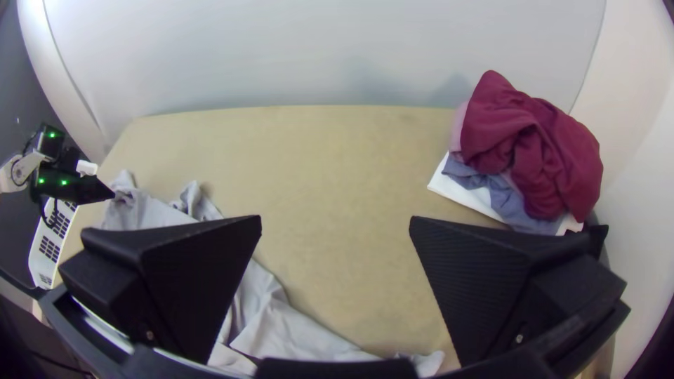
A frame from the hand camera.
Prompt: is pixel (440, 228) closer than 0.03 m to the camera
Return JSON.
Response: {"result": false}

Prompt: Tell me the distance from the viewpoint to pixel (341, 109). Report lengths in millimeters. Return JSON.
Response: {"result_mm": 518}

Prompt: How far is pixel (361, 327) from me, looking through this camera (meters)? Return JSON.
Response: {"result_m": 0.244}

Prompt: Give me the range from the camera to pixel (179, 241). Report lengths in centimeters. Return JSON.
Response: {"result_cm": 5.2}

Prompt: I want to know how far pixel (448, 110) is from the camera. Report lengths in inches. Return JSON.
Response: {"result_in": 19.2}

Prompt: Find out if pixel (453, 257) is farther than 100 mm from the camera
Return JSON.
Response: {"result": false}

